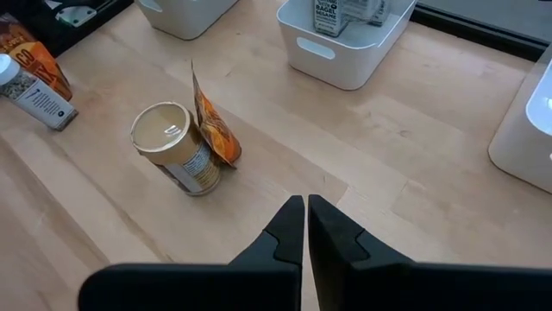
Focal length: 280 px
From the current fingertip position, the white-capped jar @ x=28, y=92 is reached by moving 34 cm to the left, 1 cm up and 27 cm forward.
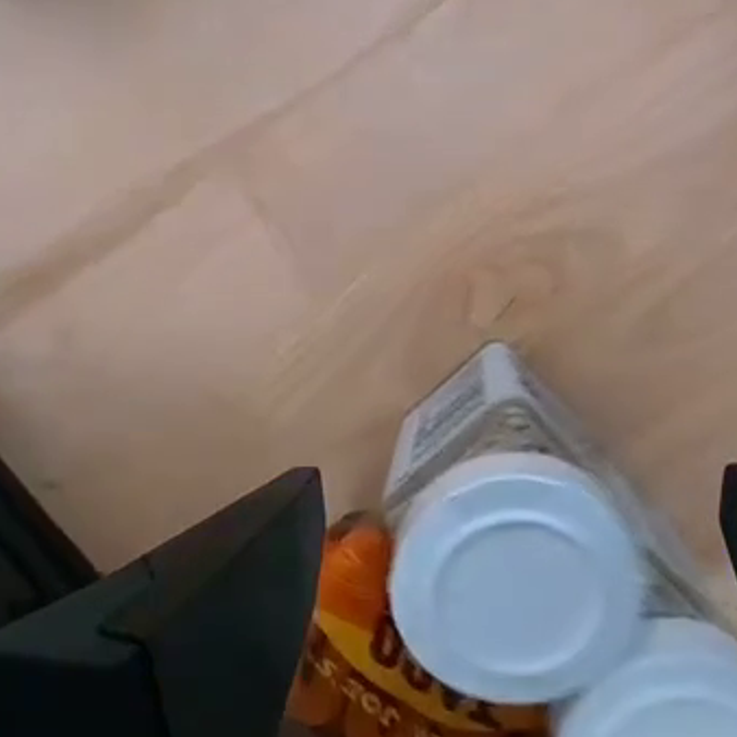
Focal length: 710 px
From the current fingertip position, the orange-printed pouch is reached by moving 2 cm to the left, 5 cm down and 1 cm forward.
